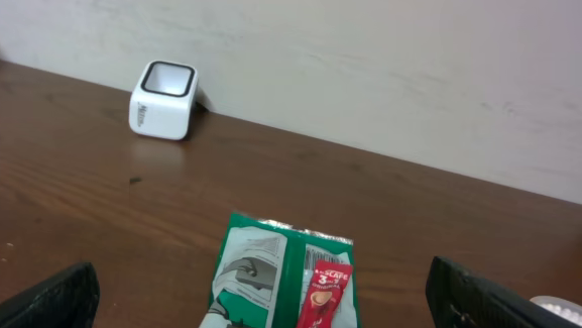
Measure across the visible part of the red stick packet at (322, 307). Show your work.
Real size ≈ 2.4 cm
Opposite edges: (303, 303), (334, 311)
Size in pixels = sqrt((334 - 303)^2 + (311 - 303)^2) = 32 px
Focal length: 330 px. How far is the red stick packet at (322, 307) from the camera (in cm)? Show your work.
Depth = focal length * real size / size in pixels = 330 * 2.4 / 32 = 24.8 cm
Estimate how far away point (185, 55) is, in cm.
58.9
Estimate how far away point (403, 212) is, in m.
0.46
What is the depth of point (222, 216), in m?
0.38
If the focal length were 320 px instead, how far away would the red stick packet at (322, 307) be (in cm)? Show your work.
Depth = focal length * real size / size in pixels = 320 * 2.4 / 32 = 24.0 cm
